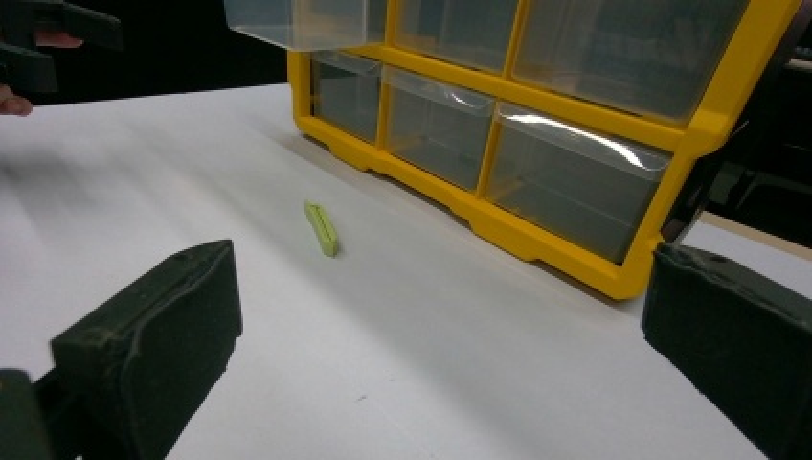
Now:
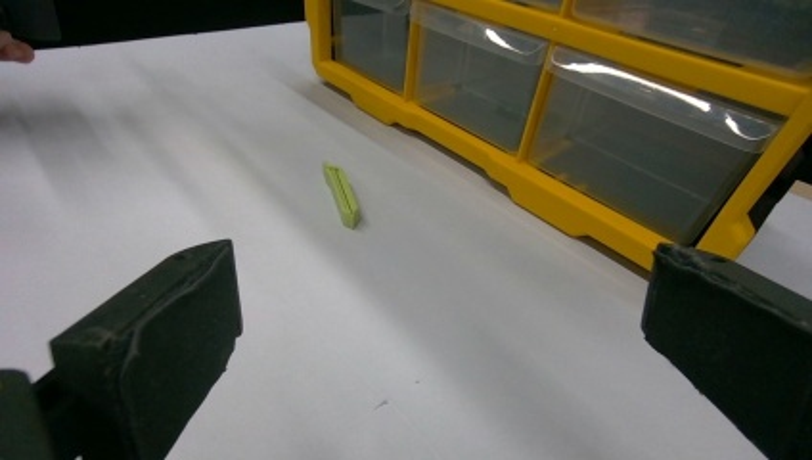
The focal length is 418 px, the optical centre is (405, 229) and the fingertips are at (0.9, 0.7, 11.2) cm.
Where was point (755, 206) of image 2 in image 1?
[664, 225]
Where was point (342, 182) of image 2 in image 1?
[322, 218]
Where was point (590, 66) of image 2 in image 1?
[529, 117]
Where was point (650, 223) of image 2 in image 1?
[590, 246]
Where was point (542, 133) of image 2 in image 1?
[497, 174]
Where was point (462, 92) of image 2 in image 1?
[428, 142]
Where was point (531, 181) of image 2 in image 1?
[488, 214]
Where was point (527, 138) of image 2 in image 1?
[483, 179]
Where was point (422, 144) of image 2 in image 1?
[393, 187]
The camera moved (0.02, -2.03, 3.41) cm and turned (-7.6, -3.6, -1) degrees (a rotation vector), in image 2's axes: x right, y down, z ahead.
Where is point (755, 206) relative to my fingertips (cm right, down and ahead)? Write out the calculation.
Same point in image 1: (664, 225)
Lens distortion: small
Without the rotation = (664, 225) rotated by (7.6, 3.6, 1) degrees = (705, 173)
Shift in x = 705 − 755 = -50 px
Pixels from centre = 705 − 405 = 300 px
Depth = (focal length × move right − pixels from centre × move ahead) ÷ shift = (418 × 0.02 − 300 × 3.41) ÷ (-50) = (8.36 − 1023) ÷ (-50) = -1014.64 ÷ (-50) = 20.3 cm
Right of the camera ≈ 17.2 cm
Down from the camera ≈ -1.1 cm
From the fingertips = (right, down, depth) − fingertips = (17.2, -1.1, 20.3) − (0.9, 0.7, 11.2) = (16.3, -1.8, 9.1) cm
Between the fingers? no
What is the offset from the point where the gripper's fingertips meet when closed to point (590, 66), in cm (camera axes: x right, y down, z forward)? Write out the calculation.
Same point in image 1: (529, 117)
Lens distortion: small
Without the rotation = (529, 117) rotated by (7.6, 3.6, 1) degrees = (567, 54)
Shift in x = 567 − 590 = -23 px
Pixels from centre = 567 − 405 = 162 px
Depth = (focal length × move right − pixels from centre × move ahead) ÷ shift = (418 × 0.02 − 162 × 3.41) ÷ (-23) = (8.36 − 552.42) ÷ (-23) = -544.06 ÷ (-23) = 23.7 cm
Right of the camera = (x − centre x) × depth ÷ focal length = (590 − 405) × 23.7 ÷ 418 = 10.5 cm
Down from the camera = (y − centre y) × depth ÷ focal length = (66 − 229) × 23.7 ÷ 418 = -9.2 cm
From the fingertips = (right, down, depth) − fingertips = (10.5, -9.2, 23.7) − (0.9, 0.7, 11.2) = (9.6, -9.9, 12.5) cm
Between the fingers? no
